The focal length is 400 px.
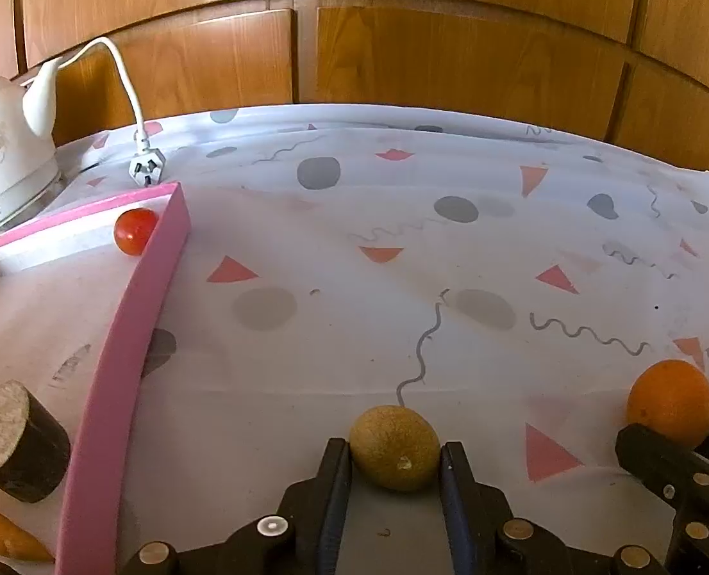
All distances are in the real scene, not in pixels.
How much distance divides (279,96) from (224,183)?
0.183 meters

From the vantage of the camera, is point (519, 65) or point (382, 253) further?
point (519, 65)

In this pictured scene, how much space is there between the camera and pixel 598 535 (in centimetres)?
8.8

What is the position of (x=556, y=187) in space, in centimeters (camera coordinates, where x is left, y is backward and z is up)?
(-16.0, -28.2, 8.6)

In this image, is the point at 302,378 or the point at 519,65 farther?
the point at 519,65

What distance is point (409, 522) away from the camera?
98 mm

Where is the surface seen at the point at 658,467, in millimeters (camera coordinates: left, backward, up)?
(-100, -90, -56)

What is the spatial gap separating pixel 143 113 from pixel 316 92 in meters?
0.207

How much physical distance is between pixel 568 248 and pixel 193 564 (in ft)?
0.850

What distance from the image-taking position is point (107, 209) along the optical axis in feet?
0.691

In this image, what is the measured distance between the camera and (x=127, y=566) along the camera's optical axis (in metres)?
0.055

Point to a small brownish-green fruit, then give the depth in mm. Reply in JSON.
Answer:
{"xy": [395, 446], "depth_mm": 104}

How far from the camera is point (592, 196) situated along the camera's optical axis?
28.5 centimetres

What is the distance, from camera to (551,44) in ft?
1.138

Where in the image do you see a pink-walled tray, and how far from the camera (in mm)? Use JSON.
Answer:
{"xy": [131, 339], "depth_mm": 128}

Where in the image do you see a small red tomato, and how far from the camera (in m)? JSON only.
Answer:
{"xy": [135, 230], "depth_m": 0.193}

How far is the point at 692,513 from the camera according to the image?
63 millimetres

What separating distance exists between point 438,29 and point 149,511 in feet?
1.496

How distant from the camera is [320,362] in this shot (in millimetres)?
148

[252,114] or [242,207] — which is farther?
[252,114]
